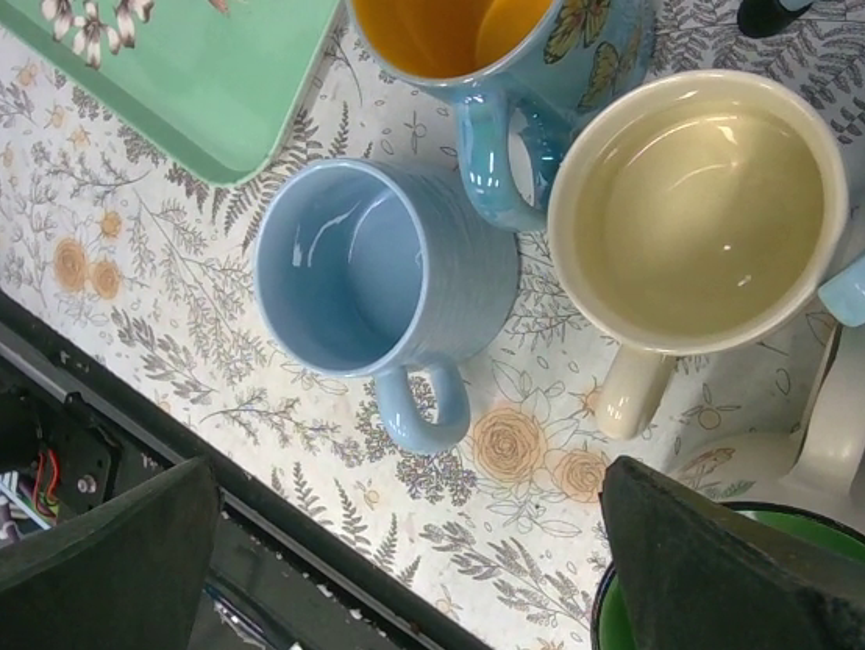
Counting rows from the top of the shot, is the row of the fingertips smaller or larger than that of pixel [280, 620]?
smaller
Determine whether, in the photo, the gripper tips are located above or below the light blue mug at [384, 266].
below
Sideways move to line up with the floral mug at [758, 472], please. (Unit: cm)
right: 11.4
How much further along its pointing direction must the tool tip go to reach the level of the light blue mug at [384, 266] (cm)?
19.9
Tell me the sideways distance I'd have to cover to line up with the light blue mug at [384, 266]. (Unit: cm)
left: 1.4
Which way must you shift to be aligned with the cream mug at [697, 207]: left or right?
right
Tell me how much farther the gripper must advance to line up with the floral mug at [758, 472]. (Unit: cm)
3.7
